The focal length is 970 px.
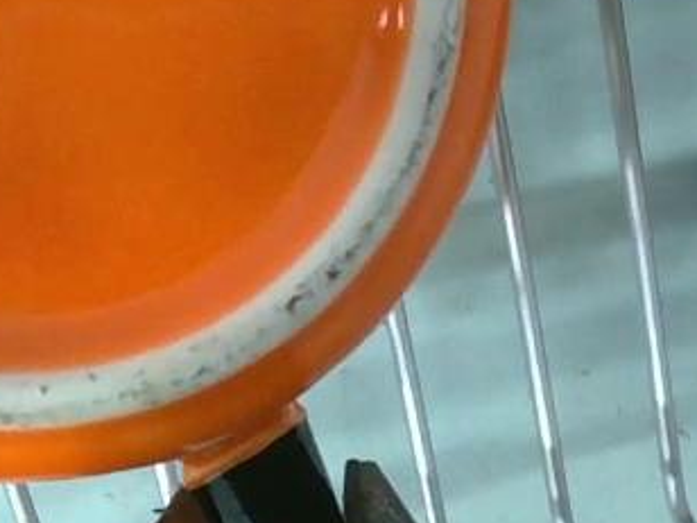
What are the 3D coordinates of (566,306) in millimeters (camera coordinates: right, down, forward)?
(49, 11, 222)

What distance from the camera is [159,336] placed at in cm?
9.1

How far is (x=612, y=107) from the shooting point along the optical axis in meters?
0.217

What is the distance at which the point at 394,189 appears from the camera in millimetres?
95

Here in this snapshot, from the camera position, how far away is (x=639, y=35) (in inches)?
8.52

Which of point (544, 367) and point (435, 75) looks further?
point (544, 367)

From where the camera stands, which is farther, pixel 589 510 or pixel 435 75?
pixel 589 510

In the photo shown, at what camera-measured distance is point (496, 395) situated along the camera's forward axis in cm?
22.2

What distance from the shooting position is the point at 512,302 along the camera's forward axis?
0.720 feet

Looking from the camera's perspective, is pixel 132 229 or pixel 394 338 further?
pixel 394 338

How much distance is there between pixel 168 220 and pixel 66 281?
0.011 m

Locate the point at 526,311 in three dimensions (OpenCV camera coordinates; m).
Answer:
(0.040, 0.012, 0.220)

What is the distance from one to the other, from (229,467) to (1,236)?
0.036 meters

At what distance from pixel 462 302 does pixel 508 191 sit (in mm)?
26

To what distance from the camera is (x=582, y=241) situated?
0.220 meters

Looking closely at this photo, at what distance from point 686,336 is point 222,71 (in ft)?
0.540

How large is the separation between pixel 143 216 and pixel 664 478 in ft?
0.583

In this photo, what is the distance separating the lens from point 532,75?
0.214m

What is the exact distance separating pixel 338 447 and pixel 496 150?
7.4 cm

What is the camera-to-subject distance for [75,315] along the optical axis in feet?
0.296

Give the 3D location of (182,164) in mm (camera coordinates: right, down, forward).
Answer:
(-16, -9, 93)
